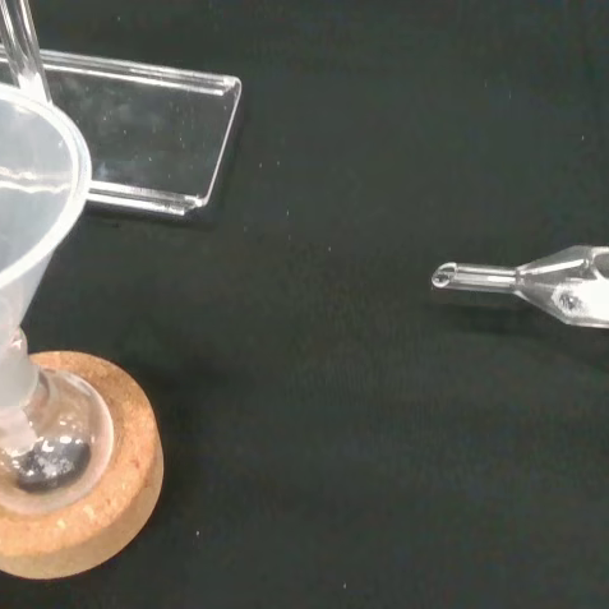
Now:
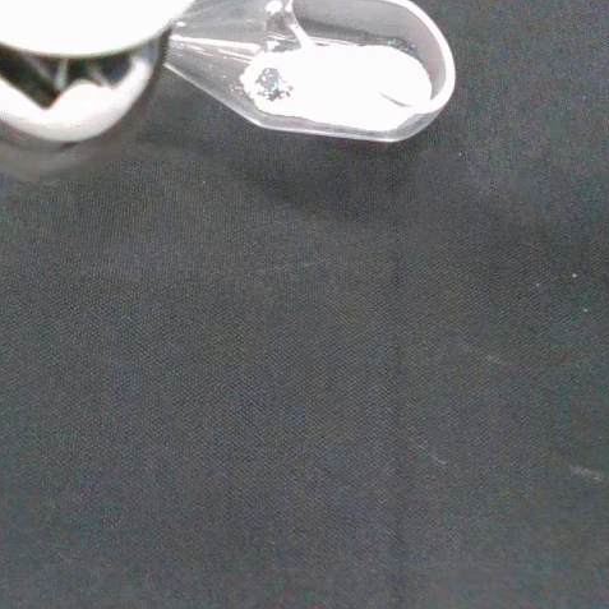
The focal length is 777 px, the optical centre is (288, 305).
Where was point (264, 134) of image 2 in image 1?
[567, 327]
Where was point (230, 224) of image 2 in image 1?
[559, 377]
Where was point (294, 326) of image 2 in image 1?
[608, 433]
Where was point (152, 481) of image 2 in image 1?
[549, 515]
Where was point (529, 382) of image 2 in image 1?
out of view
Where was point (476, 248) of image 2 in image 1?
out of view
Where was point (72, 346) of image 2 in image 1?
[489, 443]
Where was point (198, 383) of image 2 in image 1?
[562, 463]
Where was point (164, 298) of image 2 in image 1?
[532, 417]
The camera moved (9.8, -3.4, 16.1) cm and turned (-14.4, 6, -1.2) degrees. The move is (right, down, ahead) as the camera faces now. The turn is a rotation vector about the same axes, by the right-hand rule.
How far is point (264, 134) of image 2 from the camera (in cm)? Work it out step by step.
In image 1: (567, 327)
Lens distortion: small
Corrected for the turn = (567, 327) rotated by (14.4, -6, 1.2) degrees = (485, 136)
Disparity in x = 485 - 264 = 221 px
Pixels from centre = 485 - 288 = 197 px
Depth = (focal length * move right - pixels from centre * move ahead) / disparity = (777 * 9.8 - 197 * 16.1) / 221 = (7614.6 - 3171.7) / 221 = 4442.9 / 221 = 20.1 cm
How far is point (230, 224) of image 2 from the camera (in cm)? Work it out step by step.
In image 1: (559, 377)
Lens distortion: small
Corrected for the turn = (559, 377) rotated by (14.4, -6, 1.2) degrees = (472, 186)
Disparity in x = 472 - 230 = 242 px
Pixels from centre = 472 - 288 = 184 px
Depth = (focal length * move right - pixels from centre * move ahead) / disparity = (777 * 9.8 - 184 * 16.1) / 242 = (7614.6 - 2962.4) / 242 = 4652.2 / 242 = 19.2 cm
